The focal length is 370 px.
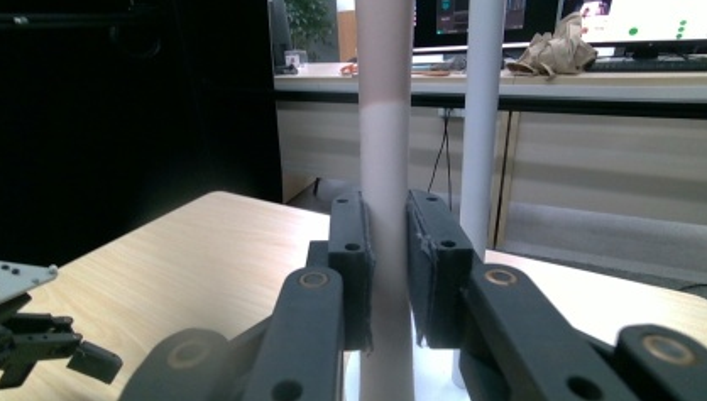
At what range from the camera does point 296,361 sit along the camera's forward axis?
2.03 inches

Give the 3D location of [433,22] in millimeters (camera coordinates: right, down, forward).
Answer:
(351, -779, 1604)

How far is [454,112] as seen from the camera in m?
1.45

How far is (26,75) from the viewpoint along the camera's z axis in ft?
3.67

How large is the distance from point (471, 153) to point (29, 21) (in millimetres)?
1470

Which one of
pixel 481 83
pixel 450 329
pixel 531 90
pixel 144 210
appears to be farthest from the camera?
pixel 144 210

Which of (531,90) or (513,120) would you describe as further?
(513,120)

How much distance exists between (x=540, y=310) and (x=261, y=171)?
162.4cm

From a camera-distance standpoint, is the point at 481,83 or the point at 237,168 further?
the point at 237,168

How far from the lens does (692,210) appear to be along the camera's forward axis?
1.23m

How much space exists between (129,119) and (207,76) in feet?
1.13

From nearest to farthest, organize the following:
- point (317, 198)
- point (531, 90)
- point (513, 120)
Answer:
point (531, 90) < point (513, 120) < point (317, 198)

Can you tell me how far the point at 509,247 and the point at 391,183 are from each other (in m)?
1.78

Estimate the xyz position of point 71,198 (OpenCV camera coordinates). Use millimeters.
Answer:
(-974, -6, 1254)

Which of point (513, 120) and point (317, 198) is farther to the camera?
point (317, 198)

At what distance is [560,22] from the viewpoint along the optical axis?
1349 mm

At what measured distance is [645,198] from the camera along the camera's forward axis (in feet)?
4.19

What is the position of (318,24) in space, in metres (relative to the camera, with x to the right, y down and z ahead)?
(-0.358, -1.814, 3.767)

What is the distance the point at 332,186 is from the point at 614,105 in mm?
1681

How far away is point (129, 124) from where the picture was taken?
142.5 cm

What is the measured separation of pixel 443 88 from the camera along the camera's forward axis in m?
1.18

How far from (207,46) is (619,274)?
6.269 feet

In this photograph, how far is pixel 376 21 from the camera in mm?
83
